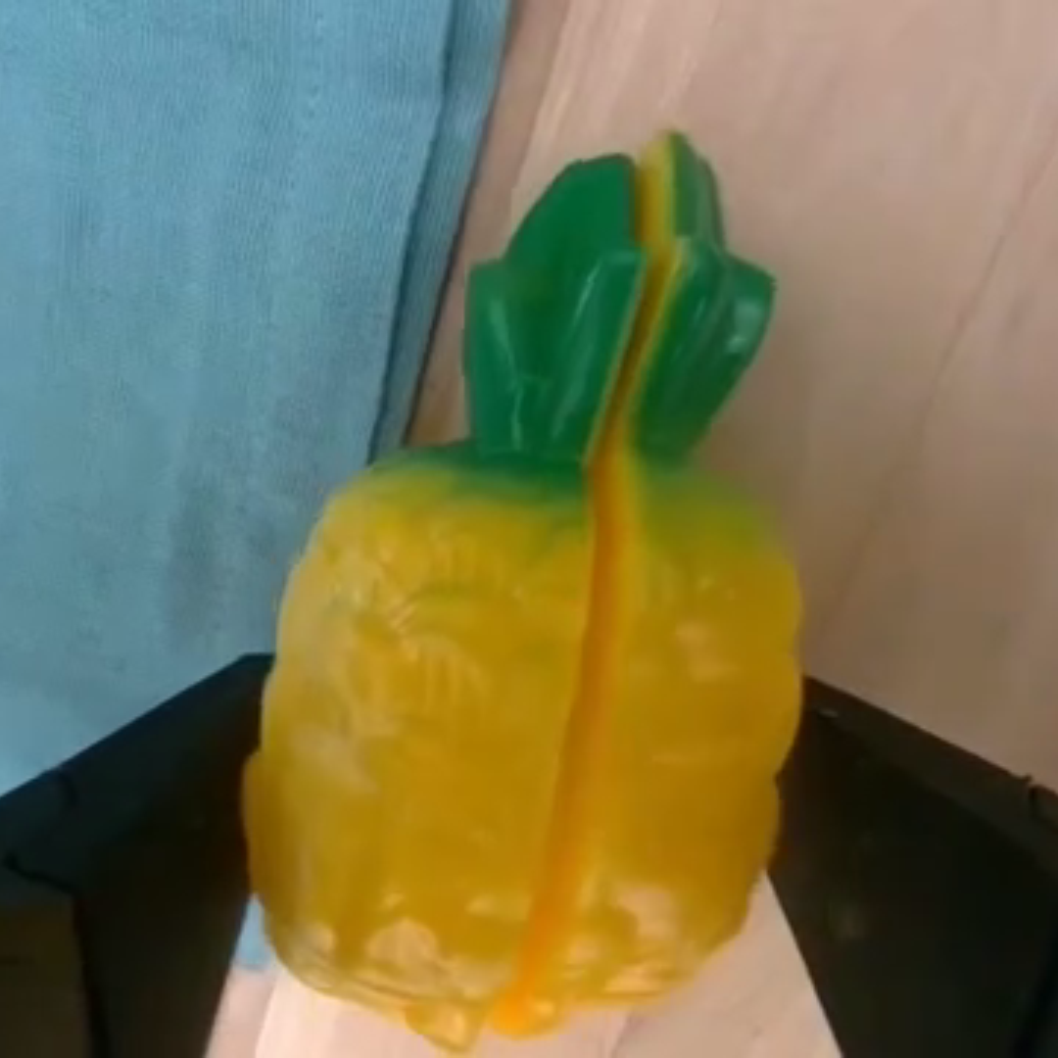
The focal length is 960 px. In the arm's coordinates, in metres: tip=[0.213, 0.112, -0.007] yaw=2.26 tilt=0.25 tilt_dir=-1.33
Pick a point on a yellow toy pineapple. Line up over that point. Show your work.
Yellow toy pineapple: at (524, 733)
Spot straight below the gripper: (513, 704)
Gap right in the picture ≈ 0.005 m
Gap up in the picture ≈ 0.012 m, ignoring height (the point only appears below the landing spot because of the viewpoint)
Picture right, in the arm's axes = (cos(yaw), sin(yaw)) = (cos(2.26), sin(2.26)) = (-0.636, 0.772)
Picture up, in the arm's axes = (-sin(yaw), cos(yaw)) = (-0.772, -0.636)
Move = gap right × picture right + gap up × picture up = 0.005 × (-0.636, 0.772) + 0.012 × (-0.772, -0.636) = (-0.012, -0.004) m
Target = tip + move = (0.213, 0.112) + (-0.012, -0.004) = (0.201, 0.108) m
Length of the move = √((-0.012)² + (-0.004)²) = 0.013 m
Lined up to begin with (within 0.02 m)? 0.013 < 0.02, so yes
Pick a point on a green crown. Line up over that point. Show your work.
Green crown: at (609, 295)
Spot straight below the gripper: (513, 704)
Gap right in the picture ≈ 0.011 m
Gap up in the picture ≈ 0.046 m
Picture right, in the arm's axes = (cos(yaw), sin(yaw)) = (cos(2.26), sin(2.26)) = (-0.636, 0.772)
Picture up, in the arm's axes = (-sin(yaw), cos(yaw)) = (-0.772, -0.636)
Move = gap right × picture right + gap up × picture up = 0.011 × (-0.636, 0.772) + 0.046 × (-0.772, -0.636) = (-0.043, -0.021) m
Target = tip + move = (0.213, 0.112) + (-0.043, -0.021) = (0.170, 0.091) m
Length of the move = √((-0.043)² + (-0.021)²) = 0.048 m
Lined up to begin with (within 0.02 m)? 0.048 ≥ 0.02, so no
